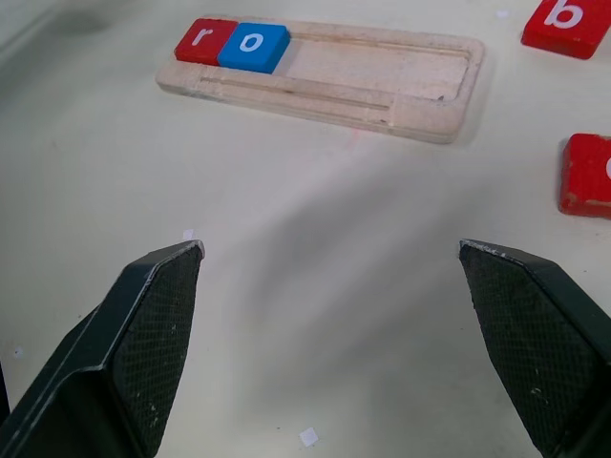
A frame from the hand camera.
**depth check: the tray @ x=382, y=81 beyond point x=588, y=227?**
yes

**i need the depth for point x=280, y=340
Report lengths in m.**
0.138 meters

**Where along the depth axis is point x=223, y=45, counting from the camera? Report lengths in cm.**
20.8 centimeters

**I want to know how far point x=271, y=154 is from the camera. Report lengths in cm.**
17.7 centimeters

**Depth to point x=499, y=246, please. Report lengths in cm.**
9.2 centimeters

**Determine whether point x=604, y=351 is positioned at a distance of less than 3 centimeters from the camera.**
no

